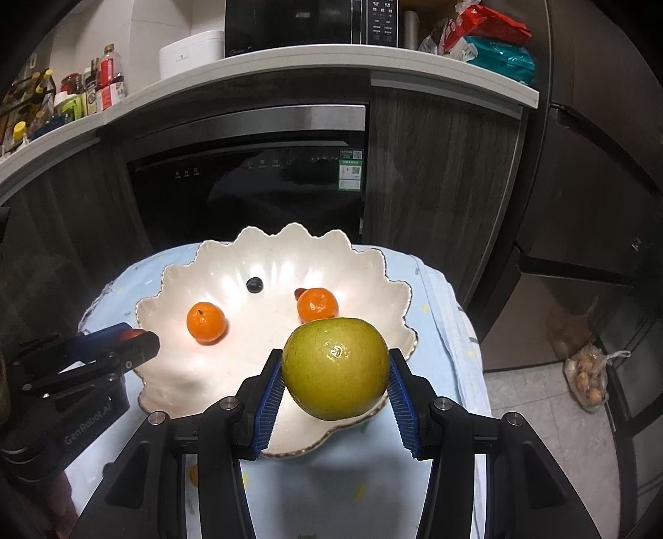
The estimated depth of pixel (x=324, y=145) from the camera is 42.9cm.
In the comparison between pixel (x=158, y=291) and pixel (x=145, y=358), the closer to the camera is pixel (x=145, y=358).
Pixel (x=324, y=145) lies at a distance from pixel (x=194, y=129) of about 27.6cm.
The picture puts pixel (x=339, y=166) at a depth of 45.5cm.
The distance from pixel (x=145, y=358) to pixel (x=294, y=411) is 13.1cm.
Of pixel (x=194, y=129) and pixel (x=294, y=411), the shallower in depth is pixel (x=294, y=411).
